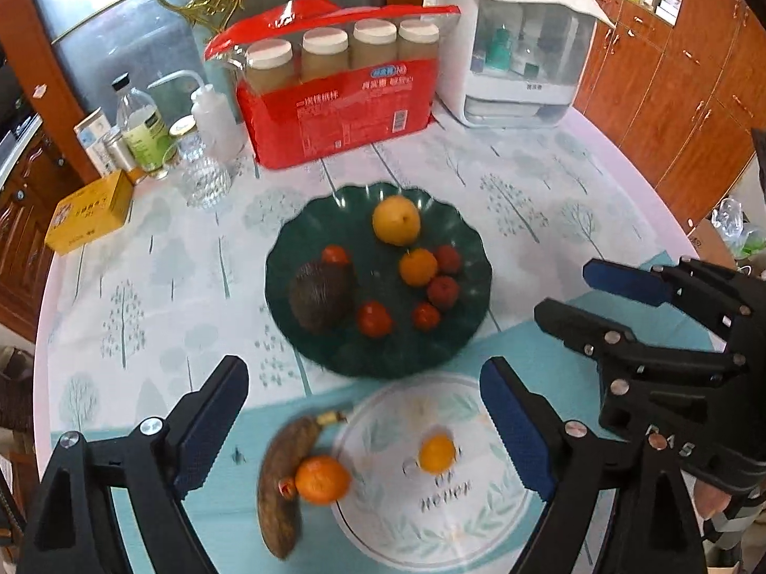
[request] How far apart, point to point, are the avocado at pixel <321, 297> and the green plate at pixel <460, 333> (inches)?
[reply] 5.5
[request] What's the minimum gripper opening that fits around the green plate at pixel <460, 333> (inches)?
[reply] 9.5
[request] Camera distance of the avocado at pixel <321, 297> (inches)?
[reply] 11.6
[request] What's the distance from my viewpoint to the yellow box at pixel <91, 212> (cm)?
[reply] 38.6
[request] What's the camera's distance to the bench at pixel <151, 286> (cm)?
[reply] 36.8
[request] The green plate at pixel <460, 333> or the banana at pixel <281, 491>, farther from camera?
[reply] green plate
